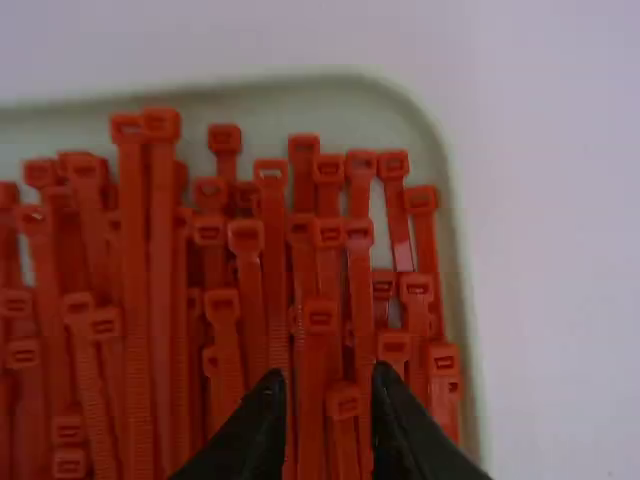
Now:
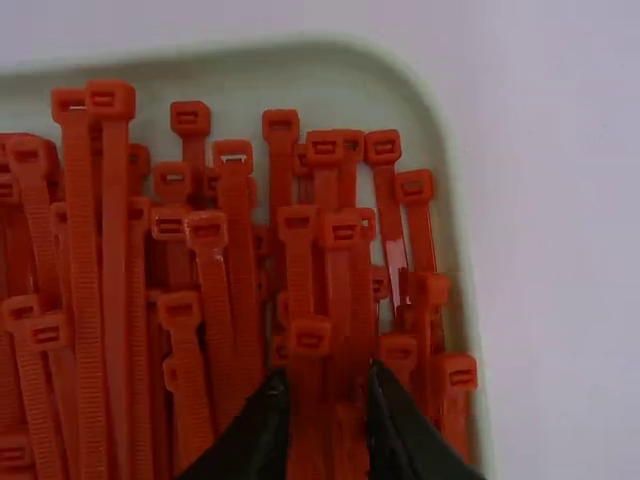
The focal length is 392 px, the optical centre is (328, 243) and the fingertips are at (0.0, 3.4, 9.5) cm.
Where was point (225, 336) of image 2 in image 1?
[260, 329]
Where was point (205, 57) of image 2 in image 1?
[238, 86]
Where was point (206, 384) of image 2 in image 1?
[241, 371]
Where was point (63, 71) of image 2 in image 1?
[120, 98]
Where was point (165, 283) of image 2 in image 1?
[201, 283]
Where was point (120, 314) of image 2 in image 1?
[166, 309]
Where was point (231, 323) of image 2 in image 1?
[266, 317]
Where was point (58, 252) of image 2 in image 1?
[111, 255]
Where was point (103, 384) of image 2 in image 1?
[148, 370]
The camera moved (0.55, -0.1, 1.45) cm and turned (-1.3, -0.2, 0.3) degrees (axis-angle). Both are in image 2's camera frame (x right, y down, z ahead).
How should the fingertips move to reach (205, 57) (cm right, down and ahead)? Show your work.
In image 1: (238, 86)
Lens distortion: small
With the camera's turn undone = (238, 86) rotated by (1.3, 0.2, -0.3) degrees = (238, 76)
Disparity in x = 238 - 205 = 33 px
Pixels from centre = 238 - 328 = -90 px
Depth = (focal length * move right - pixels from centre * move ahead) / disparity = (392 * 0.55 - (-90) * 1.45) / 33 = (215.6 - (-130.5)) / 33 = 346.1 / 33 = 10.5 cm
Right of the camera = (x - centre x) * depth / focal length = (205 - 328) * 10.5 / 392 = -3.3 cm
Down from the camera = (y - centre y) * depth / focal length = (57 - 243) * 10.5 / 392 = -5.0 cm
From the fingertips = (right, down, depth) - fingertips = (-3.3, -5.0, 10.5) - (0.0, 3.4, 9.5) = (-3.3, -8.4, 1.0) cm
Between the fingers? no
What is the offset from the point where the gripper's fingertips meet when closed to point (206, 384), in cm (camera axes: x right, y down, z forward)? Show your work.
In image 1: (241, 371)
Lens distortion: small
With the camera's turn undone = (241, 371) rotated by (1.3, 0.2, -0.3) degrees = (244, 362)
Disparity in x = 244 - 206 = 38 px
Pixels from centre = 244 - 328 = -84 px
Depth = (focal length * move right - pixels from centre * move ahead) / disparity = (392 * 0.55 - (-84) * 1.45) / 38 = (215.6 - (-121.8)) / 38 = 337.4 / 38 = 8.9 cm
Right of the camera = (x - centre x) * depth / focal length = (206 - 328) * 8.9 / 392 = -2.8 cm
Down from the camera = (y - centre y) * depth / focal length = (384 - 243) * 8.9 / 392 = 3.2 cm
From the fingertips = (right, down, depth) - fingertips = (-2.8, 3.2, 8.9) - (0.0, 3.4, 9.5) = (-2.8, -0.2, -0.6) cm
Between the fingers? maybe
